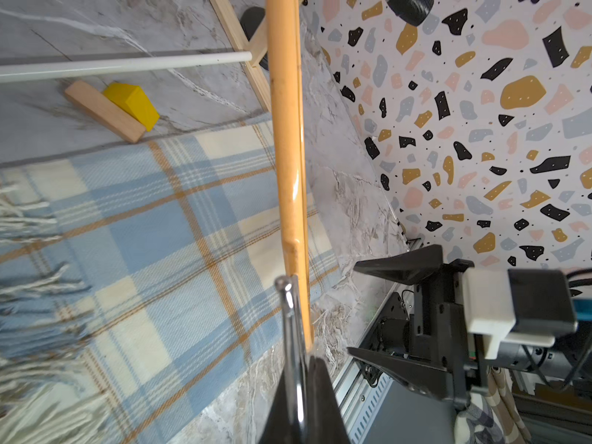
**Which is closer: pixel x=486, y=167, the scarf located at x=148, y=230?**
It's the scarf located at x=148, y=230.

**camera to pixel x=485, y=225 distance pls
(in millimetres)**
It's about 592 mm away.

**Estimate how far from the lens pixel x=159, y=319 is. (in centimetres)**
Looks like 28.2 cm.

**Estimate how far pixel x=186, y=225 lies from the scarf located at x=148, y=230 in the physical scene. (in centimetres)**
Looks like 4.1 cm.

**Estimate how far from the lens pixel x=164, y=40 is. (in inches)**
It's roughly 14.4 in from the lens.

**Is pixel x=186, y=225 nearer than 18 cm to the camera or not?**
no

